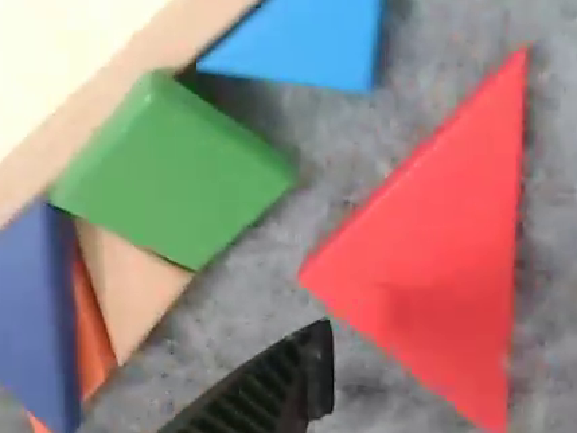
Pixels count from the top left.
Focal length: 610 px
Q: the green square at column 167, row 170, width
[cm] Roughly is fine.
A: 4 cm wide.
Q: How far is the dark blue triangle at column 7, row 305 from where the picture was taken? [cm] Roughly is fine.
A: I'd say 14 cm.
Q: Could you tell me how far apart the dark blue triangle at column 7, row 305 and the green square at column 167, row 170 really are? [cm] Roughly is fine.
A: They're about 5 cm apart.
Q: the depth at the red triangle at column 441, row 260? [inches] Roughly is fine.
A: 5 in from the camera.
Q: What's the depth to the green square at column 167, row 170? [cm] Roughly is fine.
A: 12 cm, roughly.
